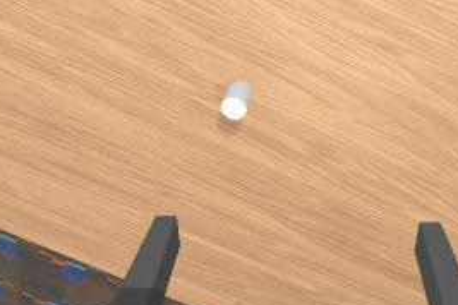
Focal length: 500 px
To center on point column 91, row 143, the arm must translate left.
The forward distance from the fingertips along the tool axis to the cap located at column 235, row 100 is 10.5 inches.
Measured against the claw, the cap located at column 235, row 100 lies left.
